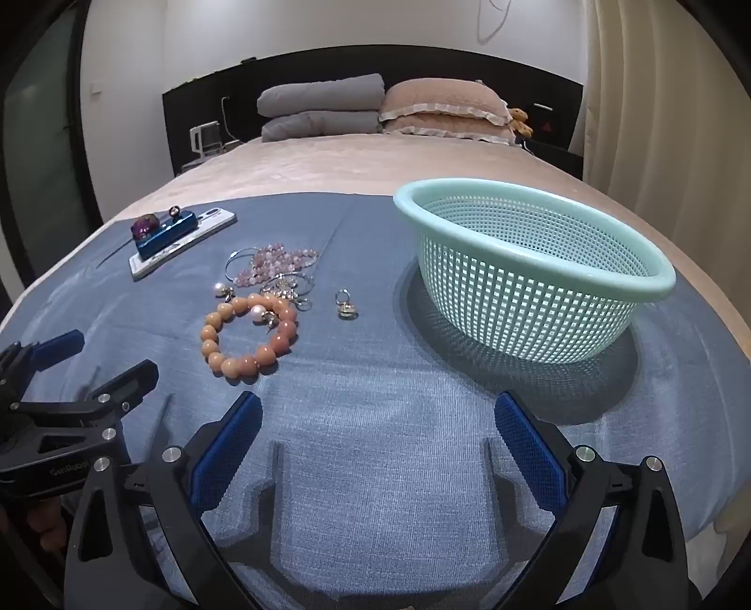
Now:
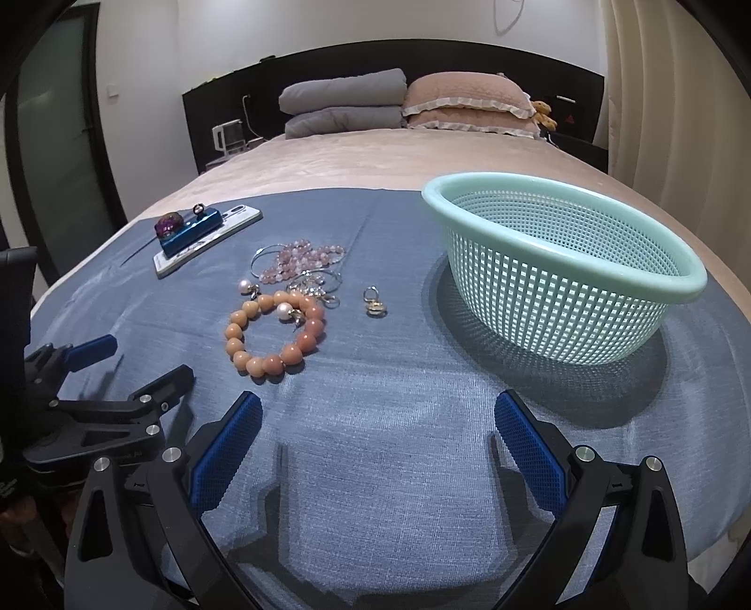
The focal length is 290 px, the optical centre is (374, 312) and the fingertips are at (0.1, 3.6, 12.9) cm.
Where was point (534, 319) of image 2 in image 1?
[502, 320]
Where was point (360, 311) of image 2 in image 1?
[332, 313]
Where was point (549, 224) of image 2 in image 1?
[520, 229]
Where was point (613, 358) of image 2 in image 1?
[582, 357]
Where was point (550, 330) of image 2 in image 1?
[518, 330]
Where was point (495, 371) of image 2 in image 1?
[465, 370]
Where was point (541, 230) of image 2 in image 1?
[512, 235]
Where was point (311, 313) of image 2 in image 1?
[284, 315]
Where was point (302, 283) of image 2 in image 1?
[275, 286]
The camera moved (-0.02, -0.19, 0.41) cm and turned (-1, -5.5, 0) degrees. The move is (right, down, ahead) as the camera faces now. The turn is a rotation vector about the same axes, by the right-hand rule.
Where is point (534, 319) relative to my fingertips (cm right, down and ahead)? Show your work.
Match in image 1: (502, 320)
Lens distortion: too large to triangulate
Depth ~ 12.4 cm
Right of the camera ~ 7.7 cm
Down from the camera ~ 0.3 cm
Offset = (right, down, depth) - fingertips = (7.7, 0.3, 12.4) - (0.1, 3.6, 12.9) = (7.6, -3.3, -0.5) cm
Between the fingers? no
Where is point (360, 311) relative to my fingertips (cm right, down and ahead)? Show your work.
Match in image 1: (332, 313)
Lens distortion: small
Without the rotation = (332, 313) rotated by (1, 5.5, 0) degrees = (360, 308)
Shift in y = 308 - 311 = -3 px, too small to triangulate
Depth ~ 19.7 cm
Right of the camera = (x - centre x) * depth / focal length = (360 - 374) * 19.7 / 290 = -1.0 cm
Down from the camera = (y - centre y) * depth / focal length = (311 - 312) * 19.7 / 290 = -0.1 cm
Offset = (right, down, depth) - fingertips = (-1.0, -0.1, 19.7) - (0.1, 3.6, 12.9) = (-1.1, -3.7, 6.8) cm
Between the fingers? no
